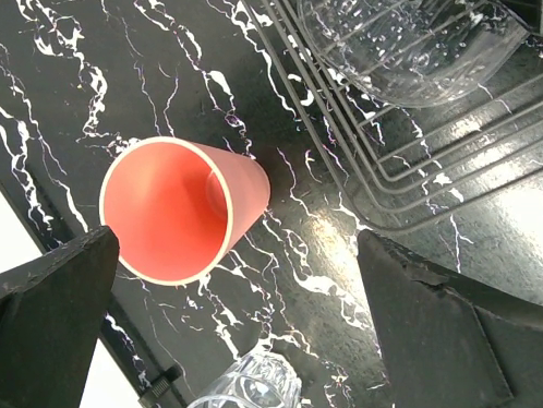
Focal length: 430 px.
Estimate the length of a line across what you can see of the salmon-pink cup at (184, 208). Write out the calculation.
Real span ≈ 8.6 cm
Opposite edges: (123, 153), (230, 249)
Span in pixels = √((230 − 123)² + (249 − 153)²) = 144 px
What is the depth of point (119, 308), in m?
0.419
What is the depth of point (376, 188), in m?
0.329
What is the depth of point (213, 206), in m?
0.373
